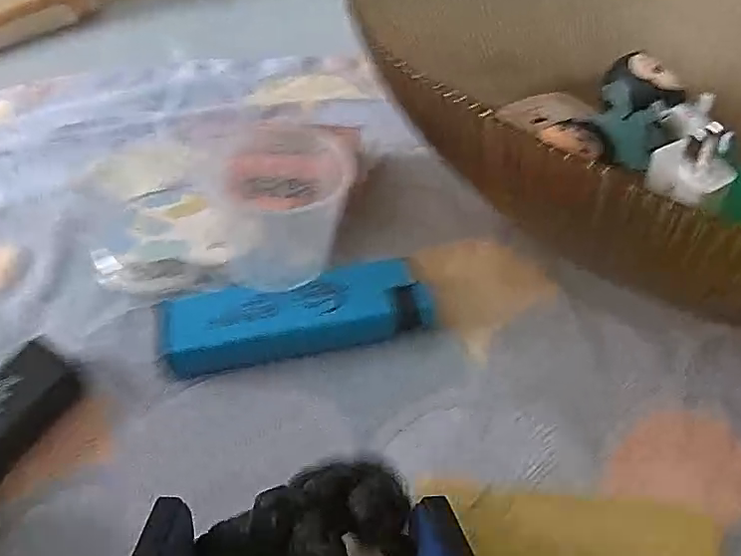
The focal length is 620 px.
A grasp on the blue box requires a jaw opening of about two centimetres.
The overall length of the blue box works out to eight centimetres.
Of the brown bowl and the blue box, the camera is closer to the blue box.
